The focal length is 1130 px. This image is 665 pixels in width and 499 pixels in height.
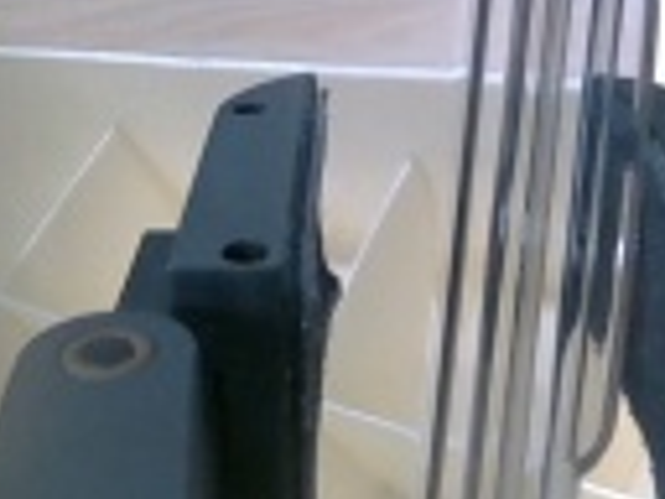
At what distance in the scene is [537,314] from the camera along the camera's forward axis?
0.336 ft

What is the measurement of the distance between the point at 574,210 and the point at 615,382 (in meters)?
0.016

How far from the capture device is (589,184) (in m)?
0.102

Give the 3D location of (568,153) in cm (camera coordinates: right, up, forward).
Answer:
(2.2, 0.9, 10.3)

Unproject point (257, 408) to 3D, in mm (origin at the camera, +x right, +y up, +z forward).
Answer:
(-5, -10, 76)

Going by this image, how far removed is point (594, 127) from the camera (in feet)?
0.334

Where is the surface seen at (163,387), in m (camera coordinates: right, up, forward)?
(-0.010, -0.008, 0.066)

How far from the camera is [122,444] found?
2.46 inches

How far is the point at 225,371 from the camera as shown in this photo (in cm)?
7.6

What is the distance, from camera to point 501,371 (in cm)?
10.2

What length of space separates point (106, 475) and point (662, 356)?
0.046 m

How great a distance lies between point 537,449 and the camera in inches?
3.94

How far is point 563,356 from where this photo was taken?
101 millimetres

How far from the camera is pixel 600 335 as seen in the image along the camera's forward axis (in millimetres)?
100
